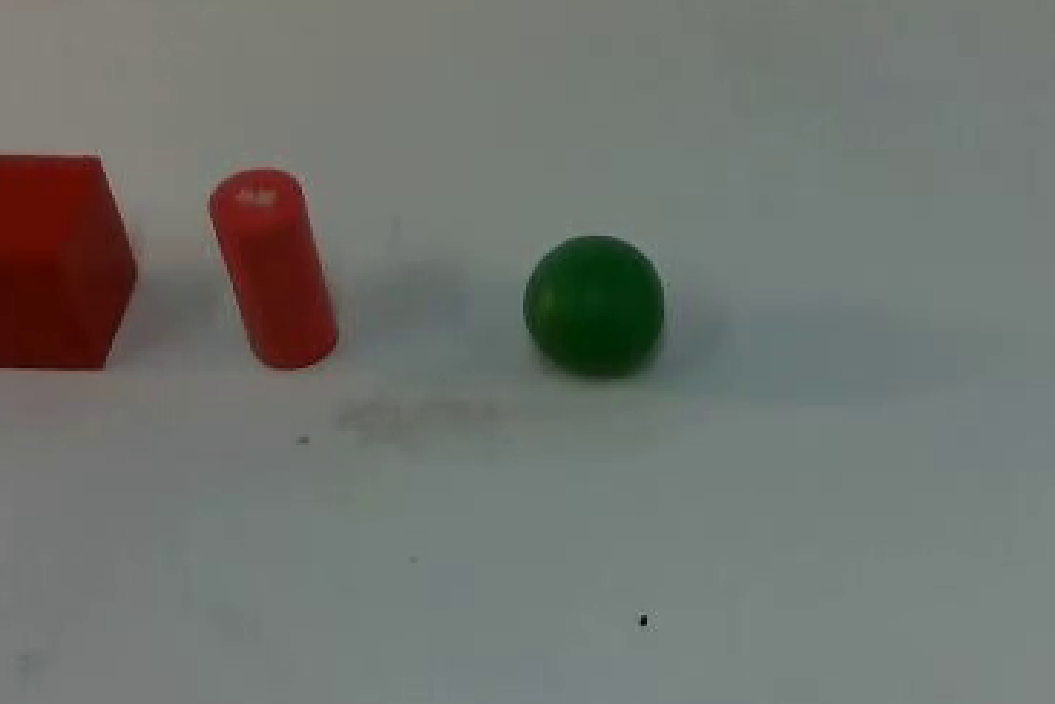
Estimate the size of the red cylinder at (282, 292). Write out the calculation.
Real size ≈ 6.4 cm
Endpoints: (246, 170), (304, 363)
Size in pixels = √((304 − 246)² + (363 − 170)²) = 202 px
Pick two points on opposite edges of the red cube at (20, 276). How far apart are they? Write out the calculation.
Real size ≈ 6.7 cm
Endpoints: (20, 156), (20, 366)
Size in pixels = 366 − 156 = 210 px
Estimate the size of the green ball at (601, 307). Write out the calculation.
Real size ≈ 4.3 cm
Endpoints: (524, 307), (662, 307)
Size in pixels = 662 − 524 = 138 px
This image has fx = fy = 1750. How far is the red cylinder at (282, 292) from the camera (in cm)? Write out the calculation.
Depth = focal length × real size / size in pixels = 1750 × 6.4 / 202 = 55.4 cm
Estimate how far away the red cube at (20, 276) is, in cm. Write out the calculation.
Depth = focal length × real size / size in pixels = 1750 × 6.7 / 210 = 55.8 cm
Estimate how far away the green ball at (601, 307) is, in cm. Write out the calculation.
Depth = focal length × real size / size in pixels = 1750 × 4.3 / 138 = 54.5 cm
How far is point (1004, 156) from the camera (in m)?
0.627
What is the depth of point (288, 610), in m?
0.507
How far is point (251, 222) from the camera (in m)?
0.529
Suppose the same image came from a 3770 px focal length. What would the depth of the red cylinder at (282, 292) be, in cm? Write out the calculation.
Depth = focal length × real size / size in pixels = 3770 × 6.4 / 202 = 119.4 cm
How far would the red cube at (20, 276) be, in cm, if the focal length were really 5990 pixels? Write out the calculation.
Depth = focal length × real size / size in pixels = 5990 × 6.7 / 210 = 191.1 cm
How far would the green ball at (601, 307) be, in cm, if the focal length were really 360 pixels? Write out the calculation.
Depth = focal length × real size / size in pixels = 360 × 4.3 / 138 = 11.2 cm
